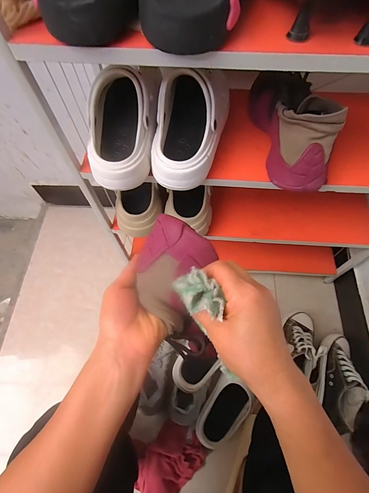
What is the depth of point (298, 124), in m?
0.37
